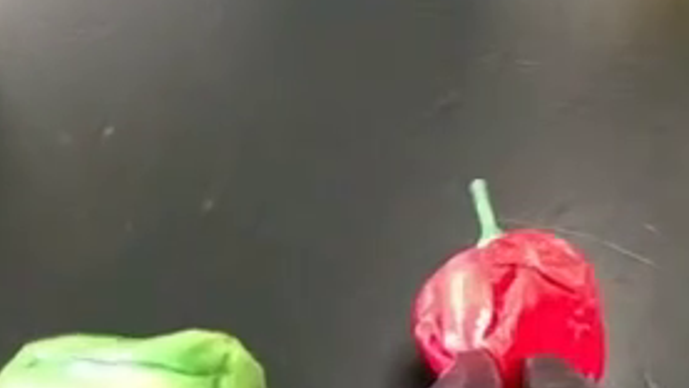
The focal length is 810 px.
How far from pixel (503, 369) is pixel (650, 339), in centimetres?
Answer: Looks like 4.3cm.
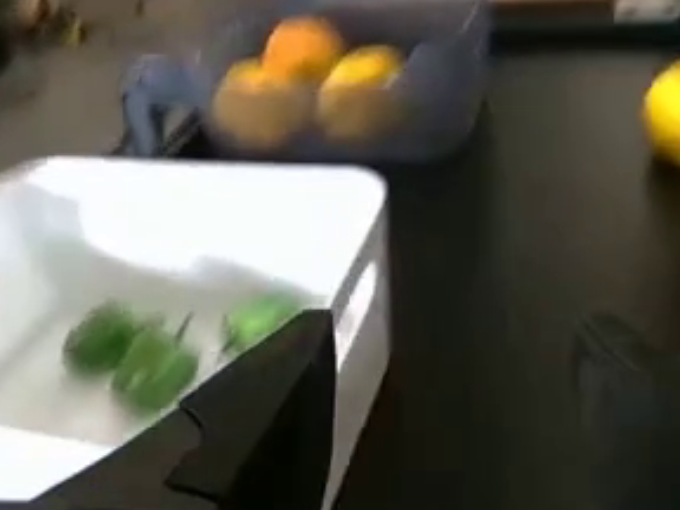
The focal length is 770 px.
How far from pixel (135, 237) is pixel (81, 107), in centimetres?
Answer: Looks like 285.7cm.
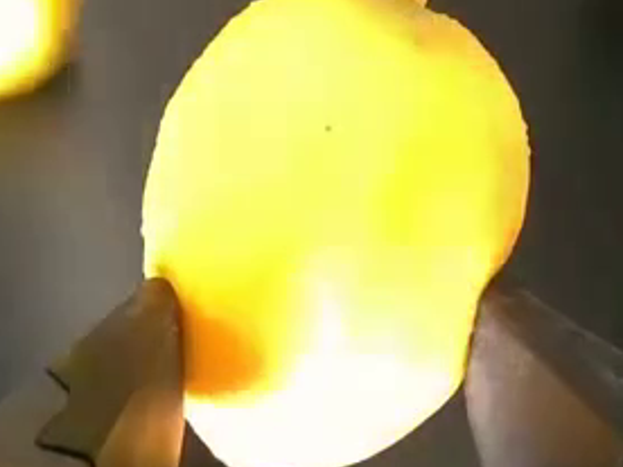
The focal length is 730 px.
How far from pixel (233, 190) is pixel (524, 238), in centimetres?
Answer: Looks like 16.3cm.
